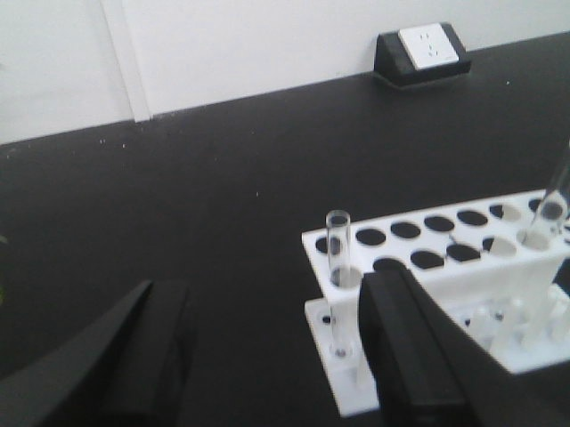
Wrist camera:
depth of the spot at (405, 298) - 0.10 metres
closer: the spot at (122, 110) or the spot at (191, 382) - the spot at (191, 382)
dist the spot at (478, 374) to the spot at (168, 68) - 0.70 metres
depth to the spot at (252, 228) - 0.49 metres
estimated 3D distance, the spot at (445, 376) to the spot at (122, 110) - 0.71 metres
